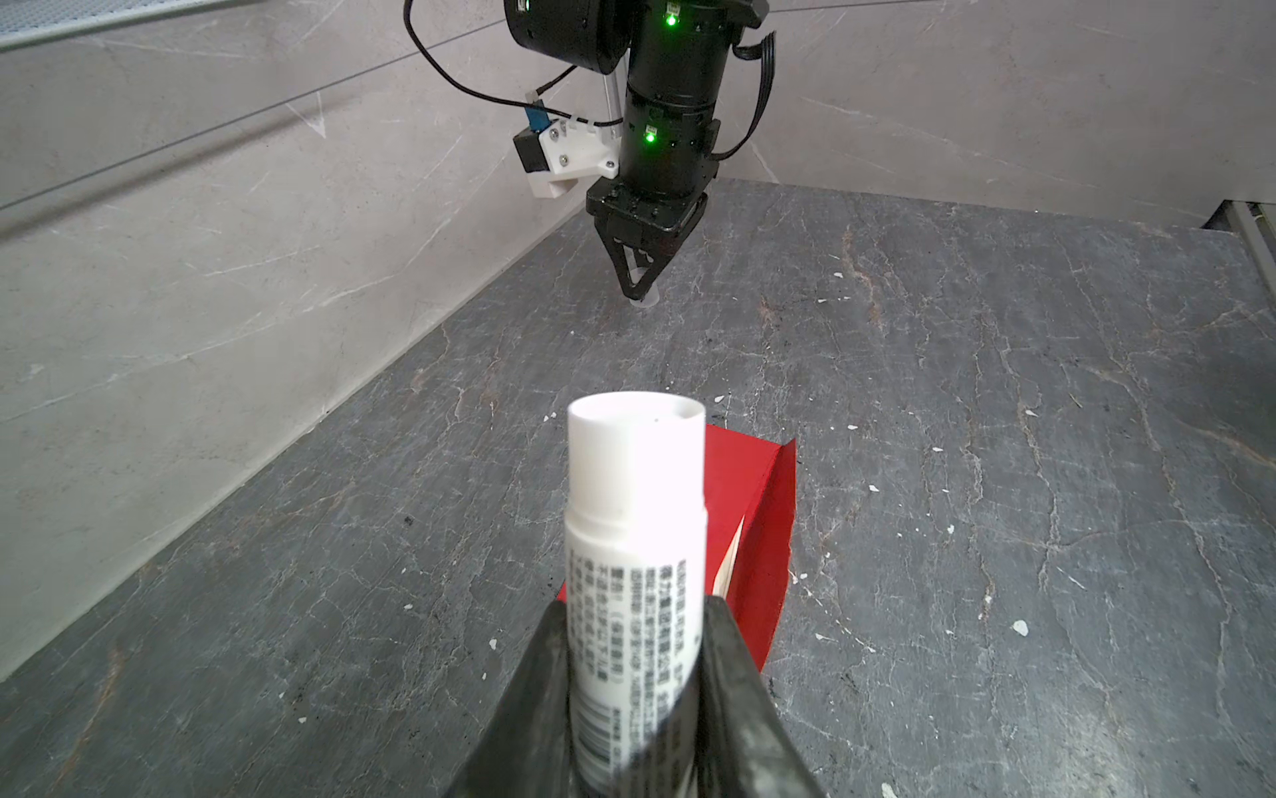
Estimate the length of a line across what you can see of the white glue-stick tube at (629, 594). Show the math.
True span ≈ 2.2 cm
Opposite edges: (567, 594), (702, 594)
Span in the image = 702 − 567 = 135 px
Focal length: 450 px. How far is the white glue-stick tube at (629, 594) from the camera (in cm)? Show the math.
Depth = focal length × true span / span in the image = 450 × 2.2 / 135 = 7.3 cm
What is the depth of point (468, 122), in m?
0.525
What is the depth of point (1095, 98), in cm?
46.6
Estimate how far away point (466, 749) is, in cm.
24.2
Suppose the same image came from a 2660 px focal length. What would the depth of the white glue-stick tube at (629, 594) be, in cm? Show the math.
Depth = focal length × true span / span in the image = 2660 × 2.2 / 135 = 43.3 cm
